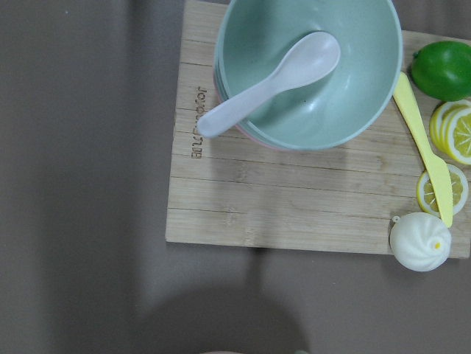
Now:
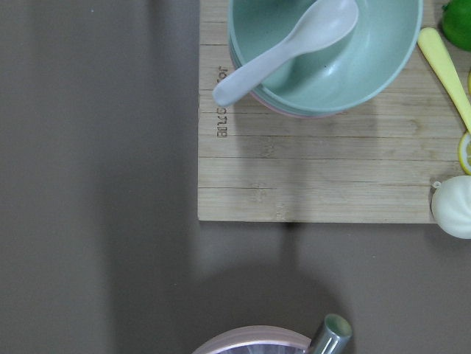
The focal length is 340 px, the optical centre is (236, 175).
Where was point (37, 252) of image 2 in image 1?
out of view
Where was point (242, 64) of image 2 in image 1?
[228, 96]
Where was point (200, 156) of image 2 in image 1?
[172, 176]
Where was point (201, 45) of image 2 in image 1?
[181, 63]
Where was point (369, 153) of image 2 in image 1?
[337, 184]
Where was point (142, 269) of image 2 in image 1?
[101, 289]
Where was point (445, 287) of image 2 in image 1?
[396, 315]
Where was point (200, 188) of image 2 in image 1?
[170, 208]
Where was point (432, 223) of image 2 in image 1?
[389, 255]
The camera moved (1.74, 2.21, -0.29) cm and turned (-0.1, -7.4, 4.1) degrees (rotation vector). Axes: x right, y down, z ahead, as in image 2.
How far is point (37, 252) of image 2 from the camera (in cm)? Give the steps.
Match in image 1: out of view, so can't triangulate
Depth by eye ≈ 35.6 cm
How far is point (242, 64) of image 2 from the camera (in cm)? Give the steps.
Match in image 1: (228, 96)
Lens distortion: small
Corrected for the turn = (228, 96) rotated by (0.1, 7.4, -4.1) degrees = (266, 94)
Parallax in y = 94 - 64 = 30 px
Pixels from centre = 94 - 175 = -81 px
Depth = (focal length * move down - pixels from centre * move ahead) / parallax = (340 * 2.21 - (-81) * (-0.29)) / 30 = (751.4 - 23.49) / 30 = 727.91 / 30 = 24.3 cm
